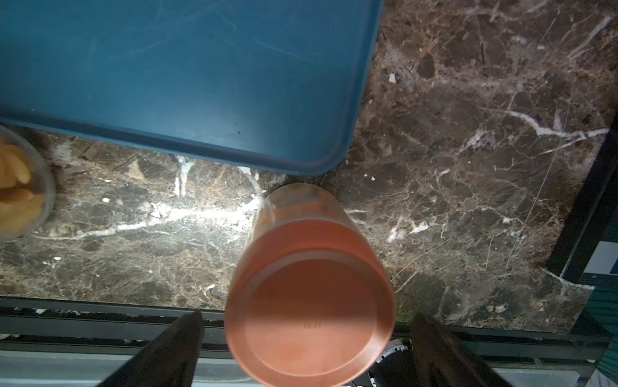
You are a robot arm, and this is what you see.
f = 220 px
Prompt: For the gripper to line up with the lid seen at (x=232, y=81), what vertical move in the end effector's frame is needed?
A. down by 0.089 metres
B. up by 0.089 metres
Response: B

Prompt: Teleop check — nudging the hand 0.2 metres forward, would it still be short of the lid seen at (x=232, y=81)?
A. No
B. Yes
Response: A

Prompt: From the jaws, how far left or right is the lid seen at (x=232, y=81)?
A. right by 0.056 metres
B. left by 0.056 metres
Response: B

